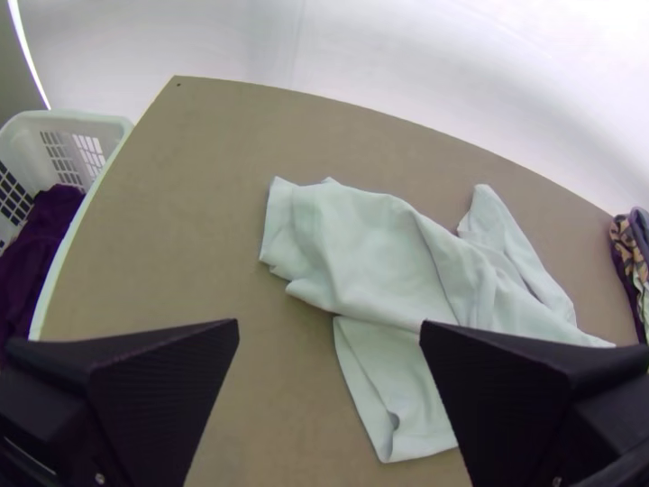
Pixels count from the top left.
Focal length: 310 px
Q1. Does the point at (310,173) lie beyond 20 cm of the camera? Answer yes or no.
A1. Yes.

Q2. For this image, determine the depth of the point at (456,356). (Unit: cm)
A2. The point at (456,356) sits about 8.0 cm away.

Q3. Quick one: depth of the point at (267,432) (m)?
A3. About 0.247 m from the camera.

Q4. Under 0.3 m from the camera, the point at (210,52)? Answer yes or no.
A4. No.

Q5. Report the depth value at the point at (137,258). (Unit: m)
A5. About 0.294 m from the camera.

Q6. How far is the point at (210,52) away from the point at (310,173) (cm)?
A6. Best guess: 29.2 cm.

